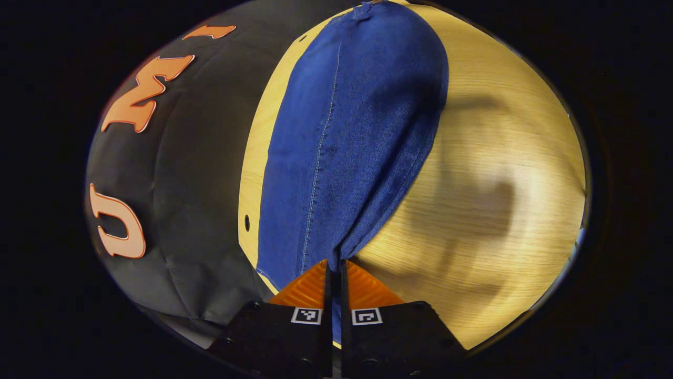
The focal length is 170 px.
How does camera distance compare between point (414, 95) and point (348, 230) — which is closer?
point (414, 95)

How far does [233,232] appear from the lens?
57.9 cm

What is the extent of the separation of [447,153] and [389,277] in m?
0.13

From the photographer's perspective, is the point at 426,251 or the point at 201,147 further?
the point at 201,147

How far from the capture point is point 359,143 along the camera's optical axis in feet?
0.51

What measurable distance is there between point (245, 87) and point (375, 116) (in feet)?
2.23

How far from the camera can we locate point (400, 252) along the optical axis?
129mm

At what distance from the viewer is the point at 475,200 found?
89mm

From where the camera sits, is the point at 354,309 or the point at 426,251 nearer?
the point at 354,309

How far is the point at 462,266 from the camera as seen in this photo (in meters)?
0.09

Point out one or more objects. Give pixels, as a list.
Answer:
- desk [483, 157]

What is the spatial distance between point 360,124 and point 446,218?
0.12m

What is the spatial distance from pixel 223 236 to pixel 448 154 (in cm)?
73.1

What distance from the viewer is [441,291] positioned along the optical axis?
95mm

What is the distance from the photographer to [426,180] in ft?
0.39

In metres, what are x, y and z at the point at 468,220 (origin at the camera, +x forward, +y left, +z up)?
(0.092, -0.095, -0.023)

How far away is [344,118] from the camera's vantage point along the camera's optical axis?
176 mm

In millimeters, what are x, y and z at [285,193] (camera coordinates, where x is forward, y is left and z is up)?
(277, 86, -2)
